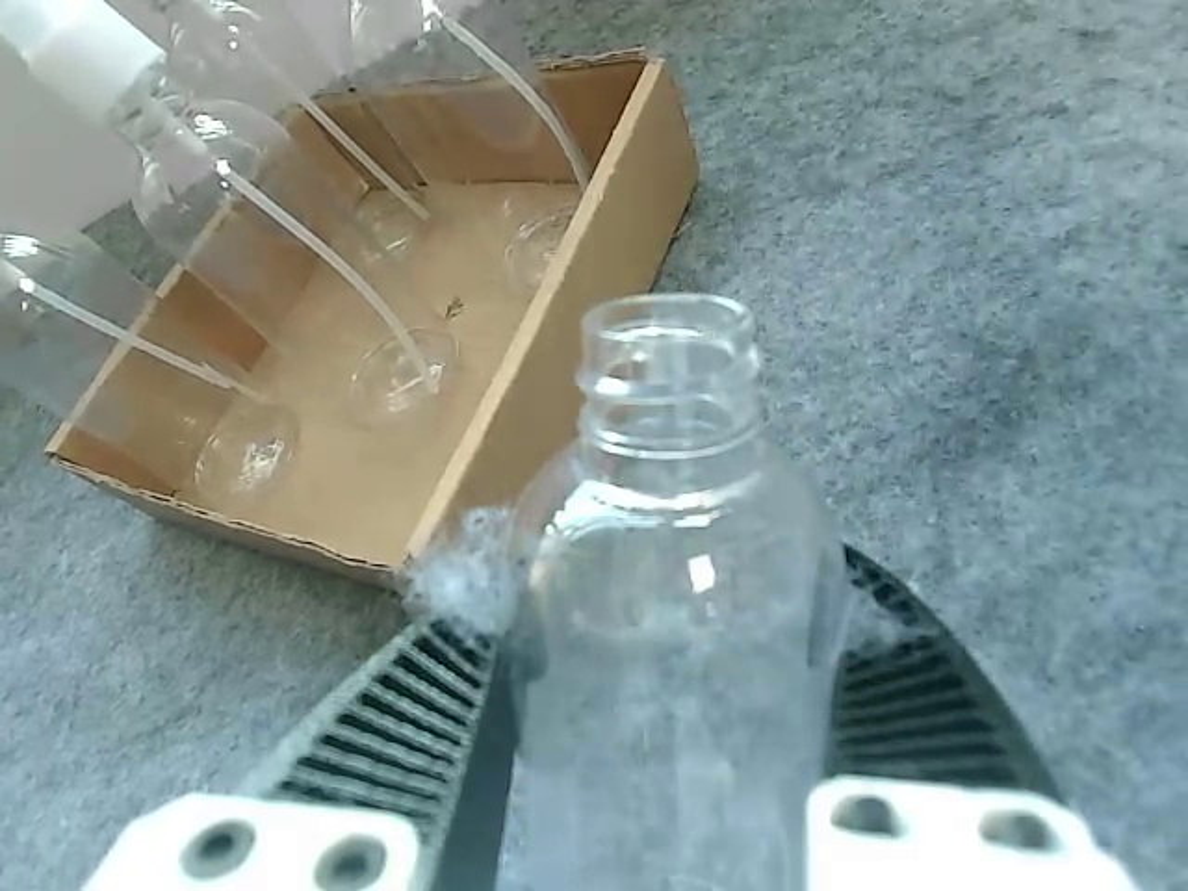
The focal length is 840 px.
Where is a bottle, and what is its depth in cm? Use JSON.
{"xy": [236, 203], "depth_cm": 19.8}
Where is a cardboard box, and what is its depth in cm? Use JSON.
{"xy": [364, 500], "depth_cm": 24.1}
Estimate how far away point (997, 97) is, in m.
0.22
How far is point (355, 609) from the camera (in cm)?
22.4
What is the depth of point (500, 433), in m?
0.18
